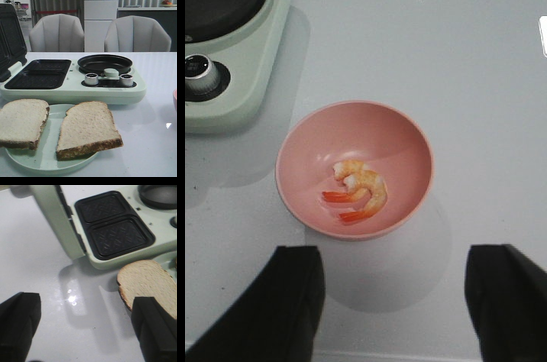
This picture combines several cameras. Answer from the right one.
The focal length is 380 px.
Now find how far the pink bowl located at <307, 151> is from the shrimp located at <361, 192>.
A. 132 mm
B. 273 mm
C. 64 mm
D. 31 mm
C

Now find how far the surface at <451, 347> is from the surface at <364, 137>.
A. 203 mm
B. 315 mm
A

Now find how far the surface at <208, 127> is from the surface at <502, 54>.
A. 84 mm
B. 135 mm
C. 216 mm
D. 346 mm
D

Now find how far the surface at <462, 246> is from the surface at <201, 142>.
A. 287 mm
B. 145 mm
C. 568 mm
A

